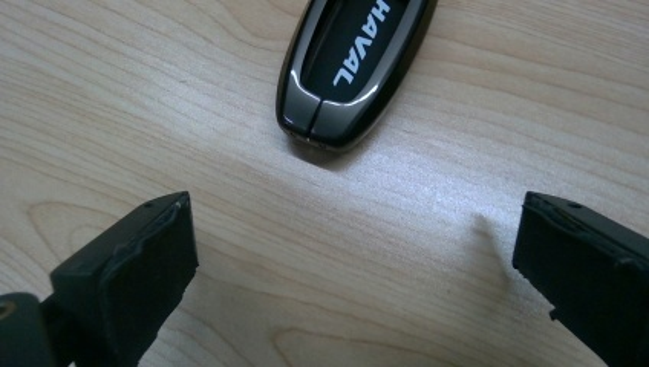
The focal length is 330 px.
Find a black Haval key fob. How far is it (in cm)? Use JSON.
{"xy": [358, 35], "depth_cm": 11.6}
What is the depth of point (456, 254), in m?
0.106
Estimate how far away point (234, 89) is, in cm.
12.6
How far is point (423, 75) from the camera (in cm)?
12.2
